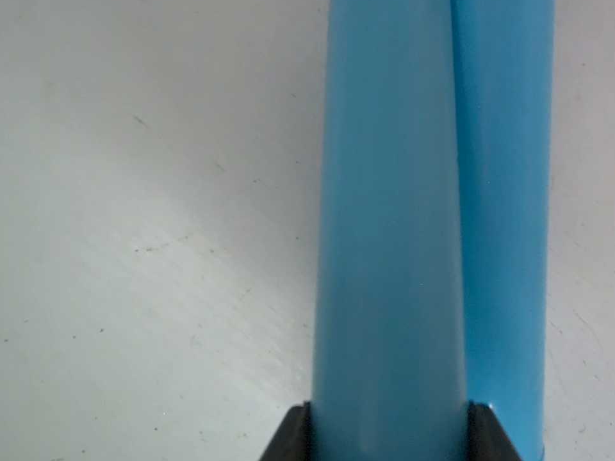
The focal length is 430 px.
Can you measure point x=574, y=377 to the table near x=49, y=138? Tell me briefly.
Estimated: 18.9 centimetres.

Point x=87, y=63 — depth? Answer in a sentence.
The depth is 13.1 centimetres.

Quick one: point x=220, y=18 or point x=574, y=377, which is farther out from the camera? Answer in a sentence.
That's point x=574, y=377.

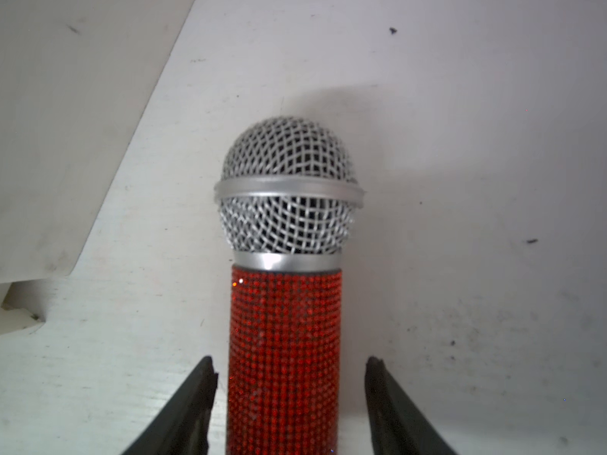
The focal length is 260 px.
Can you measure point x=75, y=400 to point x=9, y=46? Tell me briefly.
Estimated: 14.7 centimetres.

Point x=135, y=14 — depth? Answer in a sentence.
The depth is 11.1 centimetres.

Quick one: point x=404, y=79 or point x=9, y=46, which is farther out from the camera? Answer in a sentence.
That's point x=404, y=79.

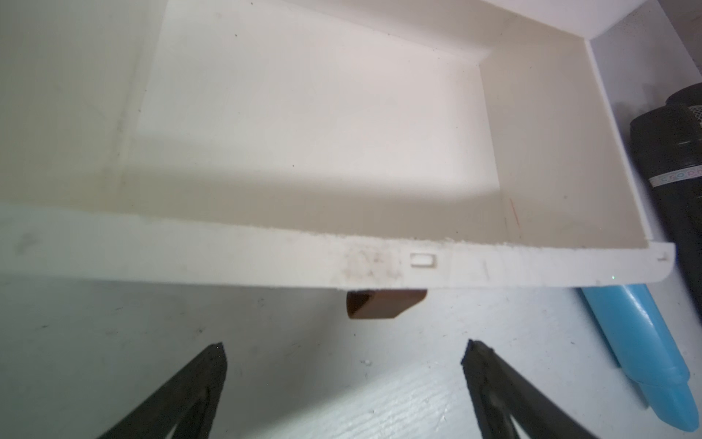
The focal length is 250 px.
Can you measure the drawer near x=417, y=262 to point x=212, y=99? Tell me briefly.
Estimated: 14.0 centimetres.

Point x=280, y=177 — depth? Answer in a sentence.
The depth is 14.1 centimetres.

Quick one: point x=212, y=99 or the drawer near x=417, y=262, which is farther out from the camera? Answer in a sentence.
That's point x=212, y=99.

